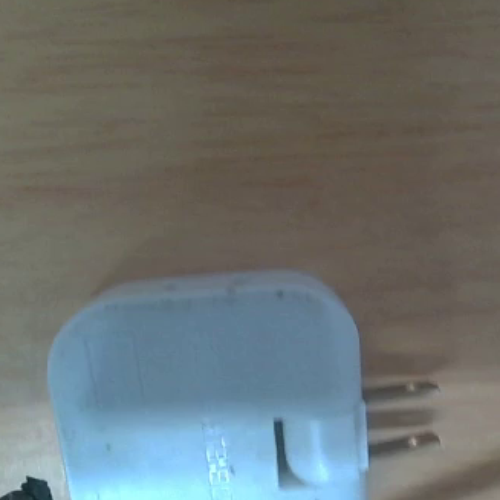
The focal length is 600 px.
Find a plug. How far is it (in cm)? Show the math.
Pixel: (207, 392)
Edge pixels: (63, 455), (366, 426)
Span in pixels = √((366 − 63)² + (455 − 426)²) = 304 px
Real span ≈ 5.6 cm
Depth = focal length × real span / span in pixels = 600 × 5.6 / 304 = 11.1 cm
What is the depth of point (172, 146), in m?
0.11
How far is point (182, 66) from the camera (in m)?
0.11
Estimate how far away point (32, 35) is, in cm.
10.6
